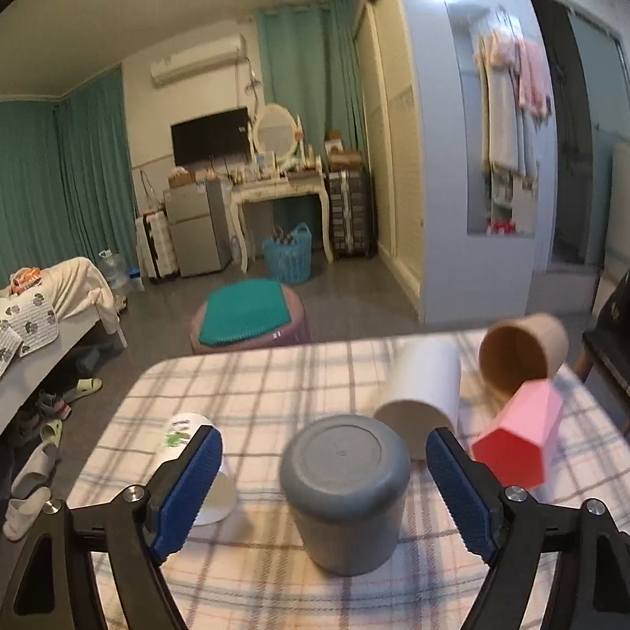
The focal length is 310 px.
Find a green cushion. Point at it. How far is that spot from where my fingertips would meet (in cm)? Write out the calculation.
Where the fingertips would meet: at (322, 429), depth ~ 13.1 cm
Green cushion: at (251, 308), depth ~ 66.1 cm
Forward = object depth - fingertip depth = 66.1 - 13.1 = 53.0 cm
Right of the fingertips ~ -15.5 cm
Down from the fingertips ~ -12.0 cm
Straight-line distance = sqrt(forward**2 + right**2 + down**2) = sqrt(53.0**2 + (-15.5)**2 + (-12.0)**2) = 56.5 cm
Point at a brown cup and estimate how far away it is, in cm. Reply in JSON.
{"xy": [525, 349], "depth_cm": 30.8}
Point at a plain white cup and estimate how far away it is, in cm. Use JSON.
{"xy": [420, 390], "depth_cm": 22.5}
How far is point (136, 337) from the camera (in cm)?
166.9
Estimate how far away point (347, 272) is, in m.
2.190
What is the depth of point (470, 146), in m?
1.008
